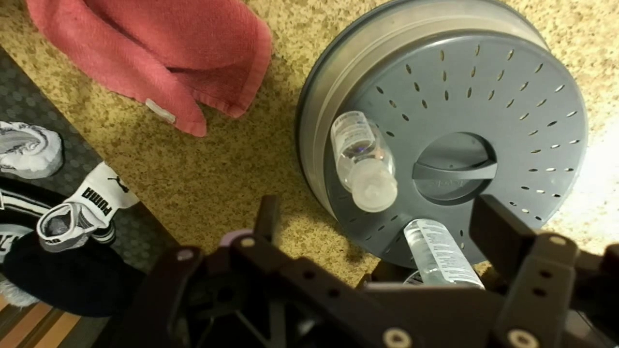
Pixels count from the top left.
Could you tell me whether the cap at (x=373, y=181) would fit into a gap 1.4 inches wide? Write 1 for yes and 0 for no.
1
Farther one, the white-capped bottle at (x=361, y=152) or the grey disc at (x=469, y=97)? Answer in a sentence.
Comparing the white-capped bottle at (x=361, y=152) with the grey disc at (x=469, y=97), the object at greater depth is the grey disc.
